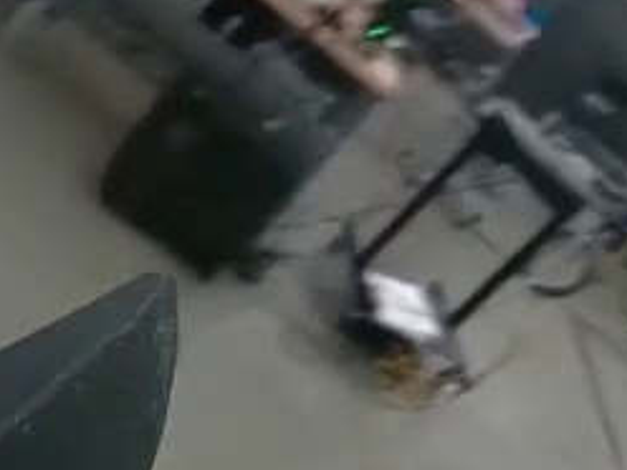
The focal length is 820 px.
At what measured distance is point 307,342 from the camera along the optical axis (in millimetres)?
2845

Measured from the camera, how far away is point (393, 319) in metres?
2.965

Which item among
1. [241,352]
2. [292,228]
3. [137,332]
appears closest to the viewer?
[137,332]

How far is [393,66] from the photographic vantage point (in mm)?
2892

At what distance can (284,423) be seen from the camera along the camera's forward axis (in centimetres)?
245.4

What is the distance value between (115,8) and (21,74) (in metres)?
0.397

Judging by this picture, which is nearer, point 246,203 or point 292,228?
point 246,203

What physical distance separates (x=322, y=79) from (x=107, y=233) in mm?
949

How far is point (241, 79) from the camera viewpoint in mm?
2845

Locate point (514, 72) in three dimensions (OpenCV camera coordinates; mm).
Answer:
(755, -611, 3006)

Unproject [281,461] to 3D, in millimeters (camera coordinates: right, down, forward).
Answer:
(-81, 619, 2322)

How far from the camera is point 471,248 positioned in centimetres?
433.6

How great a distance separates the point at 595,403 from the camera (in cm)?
407.1

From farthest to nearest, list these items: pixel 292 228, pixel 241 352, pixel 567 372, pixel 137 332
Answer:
pixel 567 372 > pixel 292 228 > pixel 241 352 > pixel 137 332

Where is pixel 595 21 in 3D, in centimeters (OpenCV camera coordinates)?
(101.9, -77.1, 286.0)

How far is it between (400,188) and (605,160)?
1413 millimetres

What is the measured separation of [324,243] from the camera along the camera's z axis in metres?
3.407

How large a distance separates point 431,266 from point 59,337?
3.770 m

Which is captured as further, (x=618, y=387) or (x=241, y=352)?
(x=618, y=387)

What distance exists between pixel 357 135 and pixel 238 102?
5.731ft

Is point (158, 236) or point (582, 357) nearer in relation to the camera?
point (158, 236)

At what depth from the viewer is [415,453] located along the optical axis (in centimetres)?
276.8

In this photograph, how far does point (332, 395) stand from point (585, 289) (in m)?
2.907
